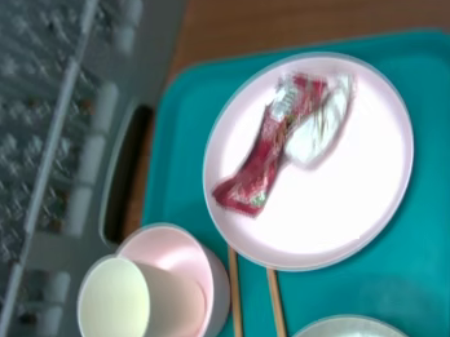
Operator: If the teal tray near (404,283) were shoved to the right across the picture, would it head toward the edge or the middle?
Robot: the edge
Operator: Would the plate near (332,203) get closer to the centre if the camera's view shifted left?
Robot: no
